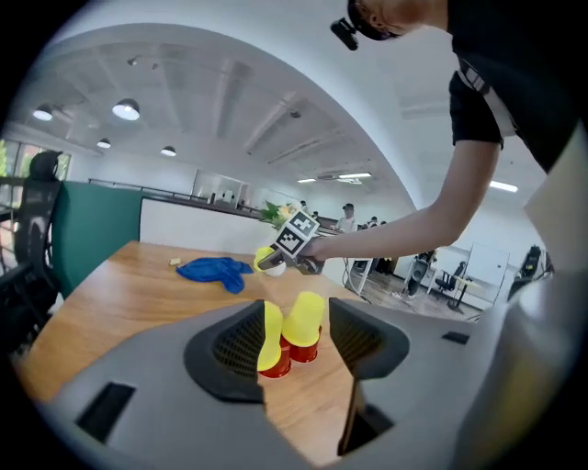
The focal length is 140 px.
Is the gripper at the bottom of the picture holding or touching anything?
Its jaws are open around the yellow and red cups, but it isn't clear whether they're touching them.
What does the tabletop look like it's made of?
Wood, or something wood-look
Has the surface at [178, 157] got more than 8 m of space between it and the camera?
No
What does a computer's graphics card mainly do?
It mainly processes and renders the images shown on a screen.
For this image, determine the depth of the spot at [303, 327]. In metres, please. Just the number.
0.20
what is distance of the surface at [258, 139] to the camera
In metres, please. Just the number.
4.11
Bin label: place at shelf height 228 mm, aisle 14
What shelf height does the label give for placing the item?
The label gives a shelf height of 228 mm.
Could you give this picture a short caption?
Handheld grippers and cups at a wooden table
